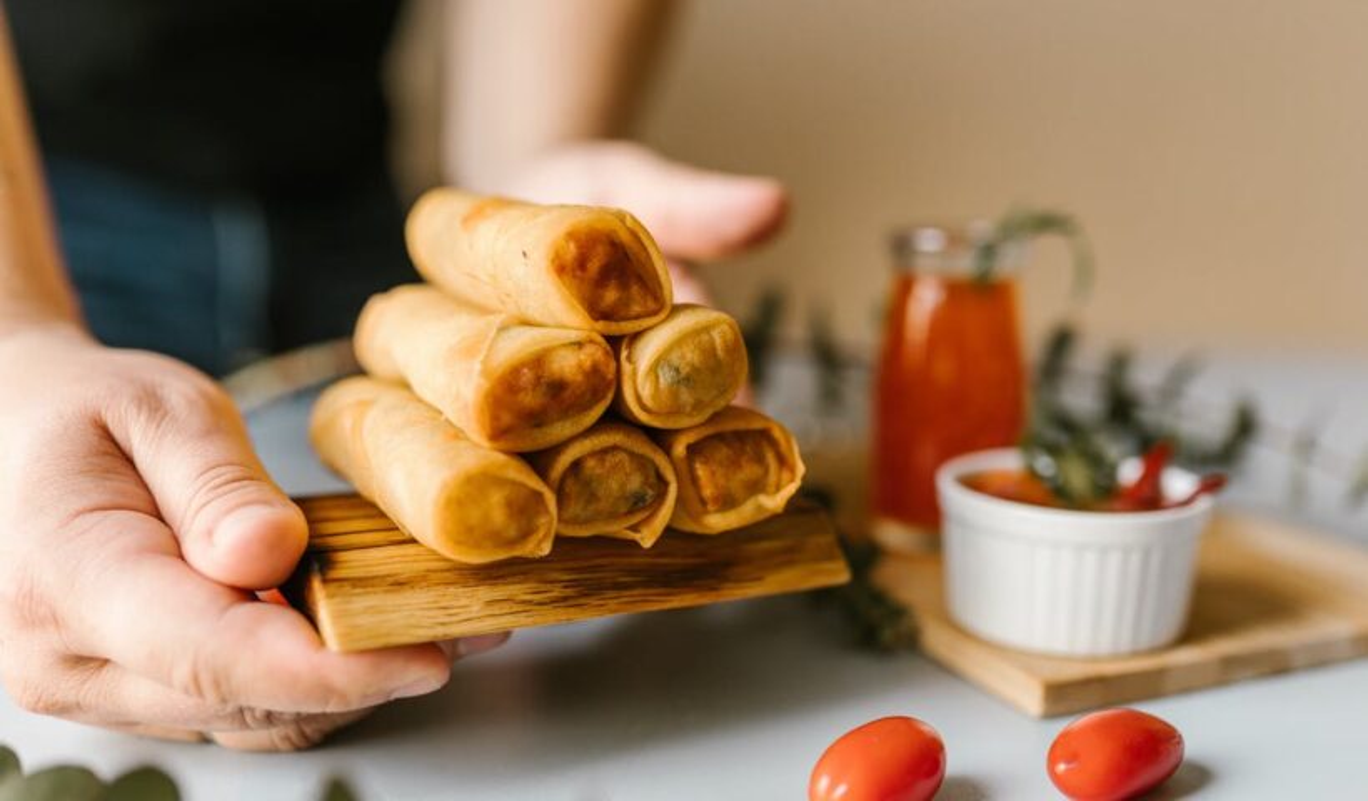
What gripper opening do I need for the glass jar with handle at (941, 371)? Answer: 48 mm.
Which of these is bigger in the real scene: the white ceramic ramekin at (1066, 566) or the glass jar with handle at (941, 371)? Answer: The glass jar with handle.
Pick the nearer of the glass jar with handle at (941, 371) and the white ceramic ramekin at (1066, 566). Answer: The white ceramic ramekin.
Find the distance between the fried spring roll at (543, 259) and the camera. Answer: 429 mm.
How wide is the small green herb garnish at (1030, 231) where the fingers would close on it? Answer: 35 mm.
